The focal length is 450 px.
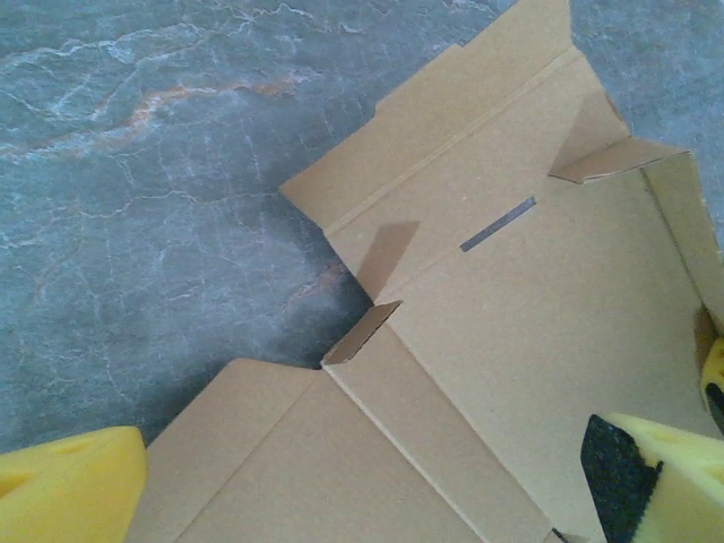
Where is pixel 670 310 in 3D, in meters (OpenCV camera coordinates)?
(0.165, 0.020, 0.232)

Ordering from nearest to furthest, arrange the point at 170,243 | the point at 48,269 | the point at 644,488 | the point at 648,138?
the point at 644,488
the point at 48,269
the point at 170,243
the point at 648,138

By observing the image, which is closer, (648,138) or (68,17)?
(68,17)

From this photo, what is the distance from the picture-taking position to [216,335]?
0.658ft

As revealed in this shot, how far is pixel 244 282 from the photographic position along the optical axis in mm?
209

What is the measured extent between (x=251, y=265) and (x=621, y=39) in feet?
1.29

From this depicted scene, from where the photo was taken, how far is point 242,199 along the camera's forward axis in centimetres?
21.2

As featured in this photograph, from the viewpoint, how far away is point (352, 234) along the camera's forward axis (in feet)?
0.67

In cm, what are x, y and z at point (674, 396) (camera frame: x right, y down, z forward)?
(17.8, 6.9, 24.7)

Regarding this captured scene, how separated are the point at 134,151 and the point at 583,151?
200mm

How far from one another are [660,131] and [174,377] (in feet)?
1.49

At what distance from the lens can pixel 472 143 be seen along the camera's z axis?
19.4cm

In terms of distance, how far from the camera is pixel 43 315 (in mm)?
170

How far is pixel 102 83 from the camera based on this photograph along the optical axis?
18.7cm

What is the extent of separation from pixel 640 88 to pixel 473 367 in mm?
336

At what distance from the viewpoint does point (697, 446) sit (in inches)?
2.80

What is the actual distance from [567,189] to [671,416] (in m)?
0.15

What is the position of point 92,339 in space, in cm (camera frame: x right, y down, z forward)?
(-10.6, 2.7, 17.7)

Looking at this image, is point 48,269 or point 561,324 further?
point 561,324

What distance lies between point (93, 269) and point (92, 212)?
2.4cm

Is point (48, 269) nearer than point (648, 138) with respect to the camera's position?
Yes

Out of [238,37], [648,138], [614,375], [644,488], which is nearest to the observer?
[644,488]

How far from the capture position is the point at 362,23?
0.26 m
